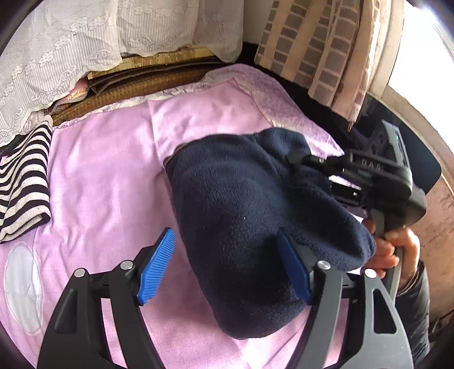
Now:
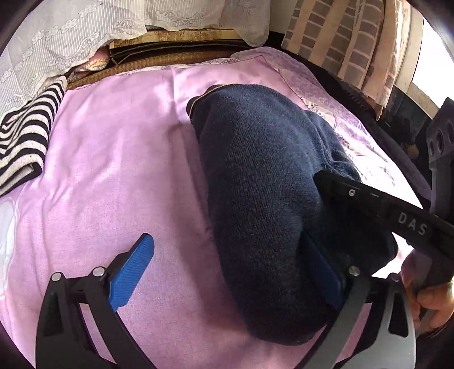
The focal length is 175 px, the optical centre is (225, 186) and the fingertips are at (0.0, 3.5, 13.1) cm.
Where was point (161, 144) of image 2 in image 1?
[150, 193]
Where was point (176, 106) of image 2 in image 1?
[157, 150]
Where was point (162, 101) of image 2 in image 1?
[144, 145]
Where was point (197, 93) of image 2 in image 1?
[175, 132]
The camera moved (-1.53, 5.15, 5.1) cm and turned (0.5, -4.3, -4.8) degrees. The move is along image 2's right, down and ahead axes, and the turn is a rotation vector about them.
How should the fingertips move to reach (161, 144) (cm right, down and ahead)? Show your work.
Match in image 1: (150, 193)
Lens distortion: small
Without the rotation = (150, 193) rotated by (-0.5, 4.3, 4.8) degrees = (165, 189)
Disparity in y = 189 - 144 = 45 px
Pixels from centre = 189 - 186 = 3 px
Depth = (focal length × move down - pixels from centre × move ahead) / disparity = (175 × 5.15 - 3 × 5.1) / 45 = (901.25 - 15.3) / 45 = 885.95 / 45 = 19.7 cm
Right of the camera ≈ -7.7 cm
Down from the camera ≈ -5.0 cm
Offset = (right, down, depth) - fingertips = (-7.7, -5.0, 19.7) - (0.0, 3.5, 13.1) = (-7.7, -8.5, 6.6) cm
If I closed now, would that point be between the fingertips? no
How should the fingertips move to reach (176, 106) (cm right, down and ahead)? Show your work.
Match in image 1: (157, 150)
Lens distortion: too large to triangulate
Estimated depth ≈ 23.6 cm
Right of the camera ≈ -7.3 cm
Down from the camera ≈ -12.0 cm
Offset = (right, down, depth) - fingertips = (-7.3, -12.0, 23.6) - (0.0, 3.5, 13.1) = (-7.3, -15.5, 10.5) cm
If I closed now, would that point be between the fingertips? no
